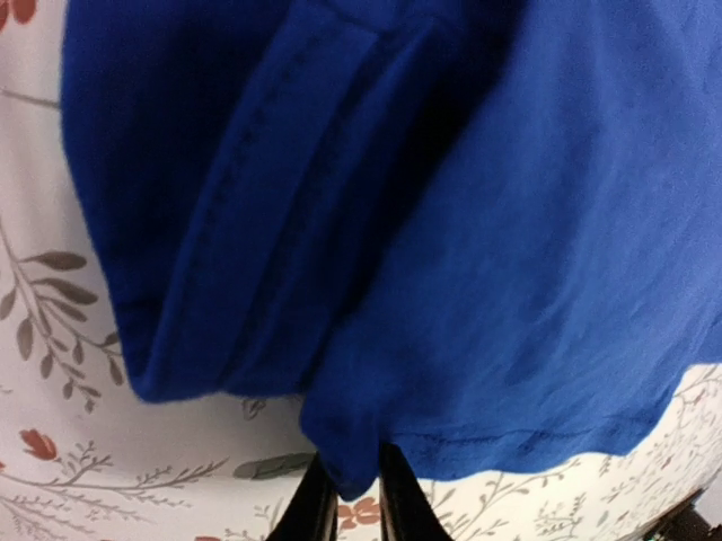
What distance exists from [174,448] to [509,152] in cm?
9.6

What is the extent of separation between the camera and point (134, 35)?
0.04 m

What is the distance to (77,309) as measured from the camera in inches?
2.49

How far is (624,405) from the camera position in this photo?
0.394 feet

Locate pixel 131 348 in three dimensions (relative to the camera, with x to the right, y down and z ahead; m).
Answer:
(-0.041, 0.015, 0.060)

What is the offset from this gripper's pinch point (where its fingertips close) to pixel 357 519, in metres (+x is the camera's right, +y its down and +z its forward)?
(0.000, 0.032, 0.015)

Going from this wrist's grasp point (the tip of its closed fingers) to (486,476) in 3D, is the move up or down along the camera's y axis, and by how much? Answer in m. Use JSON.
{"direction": "down", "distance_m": 0.024}

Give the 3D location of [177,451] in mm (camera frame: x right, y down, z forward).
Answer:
(-45, 46, 81)

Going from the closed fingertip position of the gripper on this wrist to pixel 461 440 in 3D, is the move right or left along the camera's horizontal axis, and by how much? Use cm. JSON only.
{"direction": "right", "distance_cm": 3.0}

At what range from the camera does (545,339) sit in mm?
78

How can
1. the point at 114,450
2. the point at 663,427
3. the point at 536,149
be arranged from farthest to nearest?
the point at 663,427 → the point at 114,450 → the point at 536,149

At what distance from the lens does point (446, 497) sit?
0.12m

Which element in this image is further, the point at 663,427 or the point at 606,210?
the point at 663,427

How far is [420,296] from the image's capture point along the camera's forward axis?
6.4cm

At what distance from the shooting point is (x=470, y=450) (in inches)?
4.02

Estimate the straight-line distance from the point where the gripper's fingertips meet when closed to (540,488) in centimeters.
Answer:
10.4

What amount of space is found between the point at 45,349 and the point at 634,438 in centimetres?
21.2

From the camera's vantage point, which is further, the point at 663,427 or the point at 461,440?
the point at 663,427

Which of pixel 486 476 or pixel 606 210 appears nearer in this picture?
pixel 606 210

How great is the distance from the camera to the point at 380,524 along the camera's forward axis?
0.193ft

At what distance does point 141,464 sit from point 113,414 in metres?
0.02

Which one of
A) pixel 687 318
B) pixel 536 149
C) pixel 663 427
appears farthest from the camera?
pixel 663 427

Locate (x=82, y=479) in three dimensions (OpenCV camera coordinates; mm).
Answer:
(-76, 60, 76)

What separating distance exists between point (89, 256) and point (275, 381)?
0.04 metres

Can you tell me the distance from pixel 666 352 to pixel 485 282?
104 millimetres

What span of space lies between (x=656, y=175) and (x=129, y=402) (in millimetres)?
125

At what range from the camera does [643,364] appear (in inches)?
4.13
